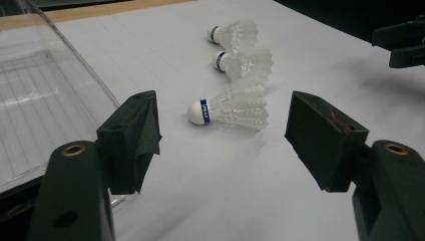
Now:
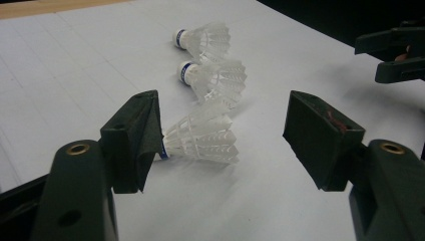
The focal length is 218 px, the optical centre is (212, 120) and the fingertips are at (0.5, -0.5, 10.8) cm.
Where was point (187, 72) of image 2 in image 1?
[222, 60]
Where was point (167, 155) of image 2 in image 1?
[210, 119]
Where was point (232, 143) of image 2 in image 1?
[263, 107]
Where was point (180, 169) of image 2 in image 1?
[219, 132]
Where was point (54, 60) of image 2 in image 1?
[113, 50]
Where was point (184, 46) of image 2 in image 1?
[218, 40]
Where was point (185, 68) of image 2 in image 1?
[221, 56]
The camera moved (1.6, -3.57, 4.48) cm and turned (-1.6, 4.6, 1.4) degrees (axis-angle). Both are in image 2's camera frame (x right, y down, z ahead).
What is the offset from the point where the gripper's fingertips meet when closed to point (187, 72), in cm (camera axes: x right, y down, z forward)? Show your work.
In image 1: (222, 60)
Lens distortion: small
Corrected for the turn = (222, 60) rotated by (1.6, -4.6, -1.4) degrees = (203, 53)
Parallax in y = 53 - 72 = -19 px
Pixels from centre = 53 - 120 = -67 px
Depth = (focal length × move down - pixels from centre × move ahead) / parallax = (218 × (-3.57) - (-67) × 4.48) / (-19) = (-778.26 - (-300.16)) / (-19) = -478.1 / (-19) = 25.2 cm
Right of the camera = (x - centre x) × depth / focal length = (187 - 212) × 25.2 / 218 = -2.9 cm
Down from the camera = (y - centre y) × depth / focal length = (72 - 120) × 25.2 / 218 = -5.5 cm
From the fingertips = (right, down, depth) - fingertips = (-2.9, -5.5, 25.2) - (0.5, -0.5, 10.8) = (-3.4, -5.0, 14.4) cm
Between the fingers? no
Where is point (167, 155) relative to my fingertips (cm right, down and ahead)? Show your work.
In image 1: (210, 119)
Lens distortion: small
Corrected for the turn = (210, 119) rotated by (1.6, -4.6, -1.4) degrees = (192, 113)
Parallax in y = 113 - 155 = -42 px
Pixels from centre = 113 - 120 = -7 px
Depth = (focal length × move down - pixels from centre × move ahead) / parallax = (218 × (-3.57) - (-7) × 4.48) / (-42) = (-778.26 - (-31.36)) / (-42) = -746.9 / (-42) = 17.8 cm
Right of the camera = (x - centre x) × depth / focal length = (167 - 212) × 17.8 / 218 = -3.7 cm
Down from the camera = (y - centre y) × depth / focal length = (155 - 120) × 17.8 / 218 = 2.9 cm
From the fingertips = (right, down, depth) - fingertips = (-3.7, 2.9, 17.8) - (0.5, -0.5, 10.8) = (-4.2, 3.4, 7.0) cm
Between the fingers? no
